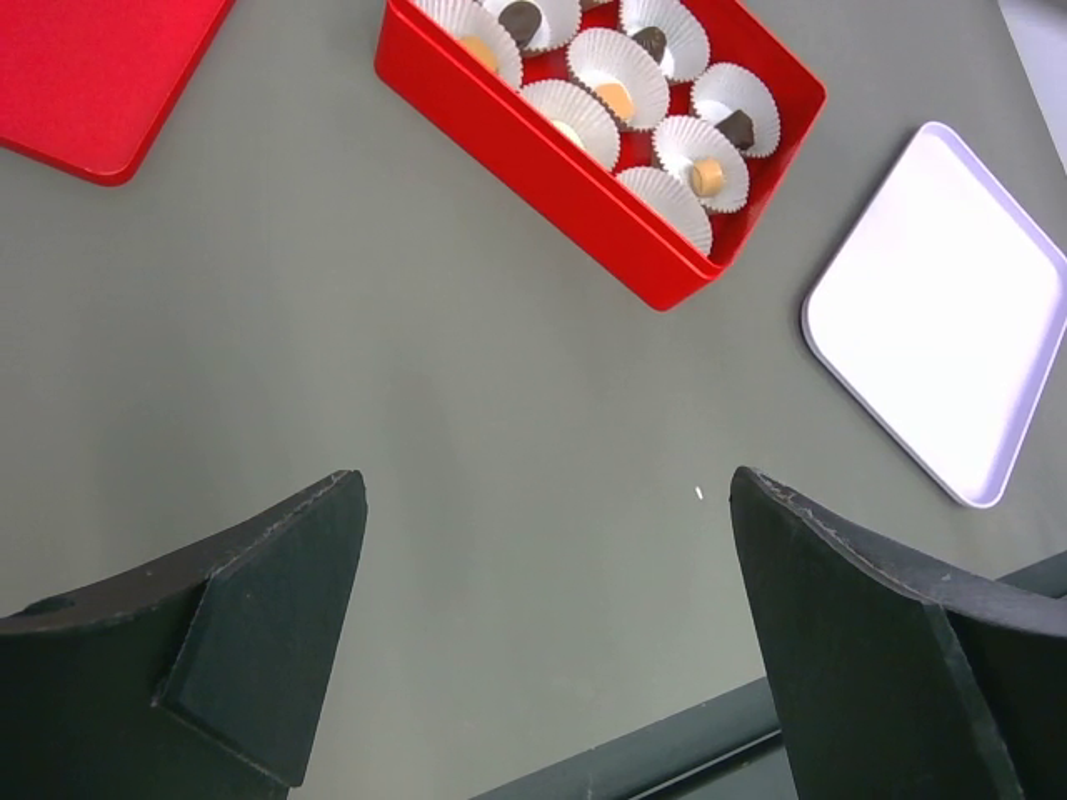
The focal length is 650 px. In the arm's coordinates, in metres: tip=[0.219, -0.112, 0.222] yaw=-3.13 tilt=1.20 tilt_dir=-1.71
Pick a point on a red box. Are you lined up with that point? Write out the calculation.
Red box: at (420, 62)
Where the gripper would land if lowered straight down: (397, 550)
Offset right in the picture ≈ -0.015 m (measured parallel to the ground, though from here the point appears right of the landing spot)
Offset up in the picture ≈ 0.267 m
Picture right, in the arm's axes = (cos(yaw), sin(yaw)) = (cos(-3.13), sin(-3.13)) = (-1.000, -0.012)
Picture up, in the arm's axes = (-sin(yaw), cos(yaw)) = (0.012, -1.000)
Move = offset right × picture right + offset up × picture up = -0.015 × (-1.000, -0.012) + 0.267 × (0.012, -1.000) = (0.018, -0.267) m
Target = tip + move = (0.219, -0.112) + (0.018, -0.267) = (0.237, -0.379) m
Length of the move = √(0.018² + (-0.267)²) = 0.268 m
Lined up (within 0.02 m)? 0.268 ≥ 0.02, so no
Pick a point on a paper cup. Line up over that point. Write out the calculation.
Paper cup: at (664, 195)
Where the gripper would land if lowered straight down: (397, 550)
Offset right in the picture ≈ 0.150 m
Offset up in the picture ≈ 0.229 m
Picture right, in the arm's axes = (cos(yaw), sin(yaw)) = (cos(-3.13), sin(-3.13)) = (-1.000, -0.012)
Picture up, in the arm's axes = (-sin(yaw), cos(yaw)) = (0.012, -1.000)
Move = offset right × picture right + offset up × picture up = 0.150 × (-1.000, -0.012) + 0.229 × (0.012, -1.000) = (-0.147, -0.231) m
Target = tip + move = (0.219, -0.112) + (-0.147, -0.231) = (0.072, -0.343) m
Length of the move = √((-0.147)² + (-0.231)²) = 0.274 m
Lined up already (within 0.02 m)? 0.274 ≥ 0.02, so no
